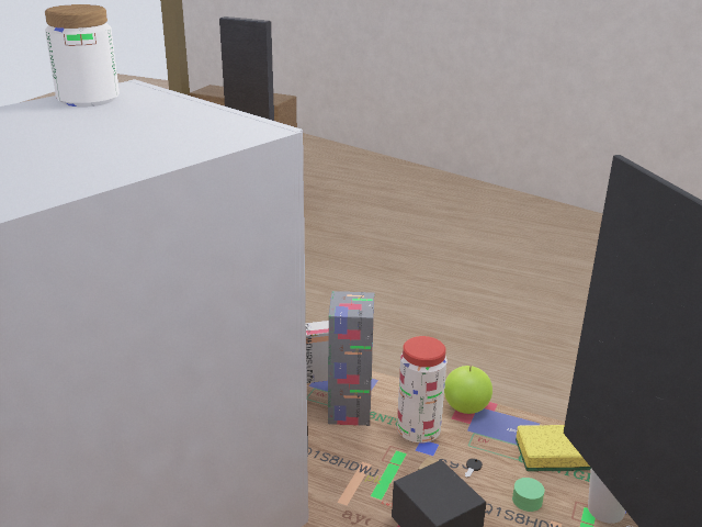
### What's the distance from my viewpoint to the jar at (421, 389)? Answer in inches. Roughly is fine.
42 inches.

### What's the distance from my viewpoint to the surface at (299, 512)? Answer in inches. Roughly is fine.
37 inches.

### What's the distance from my viewpoint to the cylinder at (528, 494)? Answer in inches. Roughly is fine.
39 inches.

### What's the distance from my viewpoint to the box at (350, 357)? Answer in inches. Roughly is fine.
43 inches.

### What's the distance from my viewpoint to the surface at (187, 472)? Answer in inches. Roughly is fine.
30 inches.

### What's the distance from my viewpoint to the surface at (382, 360)? Answer in inches. Roughly is fine.
109 inches.

